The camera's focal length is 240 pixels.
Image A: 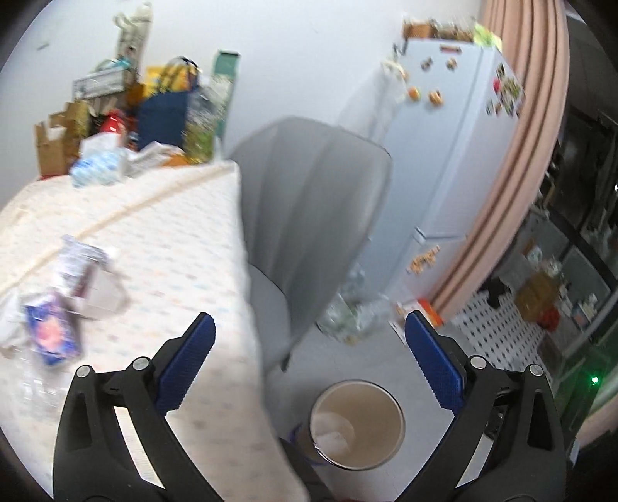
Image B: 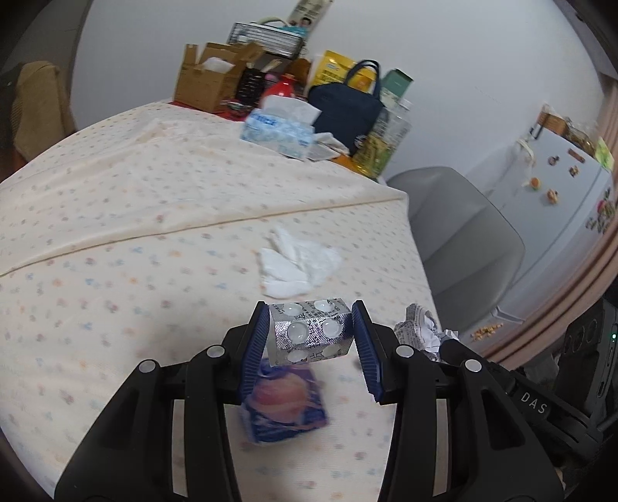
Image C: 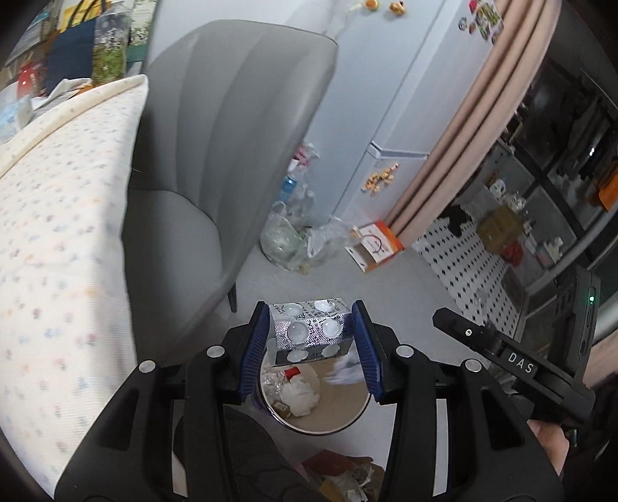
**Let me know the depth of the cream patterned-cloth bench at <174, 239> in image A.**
30.8 centimetres

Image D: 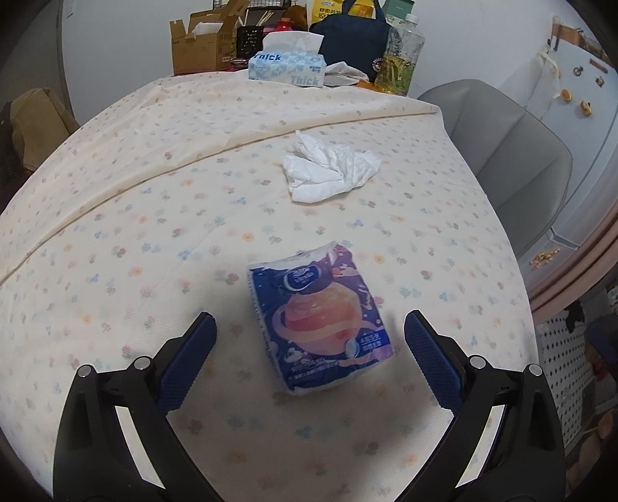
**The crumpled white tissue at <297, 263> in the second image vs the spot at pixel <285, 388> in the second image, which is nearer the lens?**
the spot at pixel <285, 388> in the second image

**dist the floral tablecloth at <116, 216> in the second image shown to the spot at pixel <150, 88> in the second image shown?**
108.2 centimetres

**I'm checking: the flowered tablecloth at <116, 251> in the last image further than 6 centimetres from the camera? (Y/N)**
Y

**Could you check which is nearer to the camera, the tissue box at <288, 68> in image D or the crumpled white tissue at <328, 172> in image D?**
the crumpled white tissue

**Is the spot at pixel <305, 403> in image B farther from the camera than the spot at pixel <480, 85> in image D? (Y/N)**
N

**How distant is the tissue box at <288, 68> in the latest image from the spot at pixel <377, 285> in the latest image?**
38.6 centimetres

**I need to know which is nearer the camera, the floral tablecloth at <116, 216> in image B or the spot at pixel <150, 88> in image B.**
the floral tablecloth at <116, 216> in image B

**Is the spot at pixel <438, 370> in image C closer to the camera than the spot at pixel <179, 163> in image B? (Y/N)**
Y

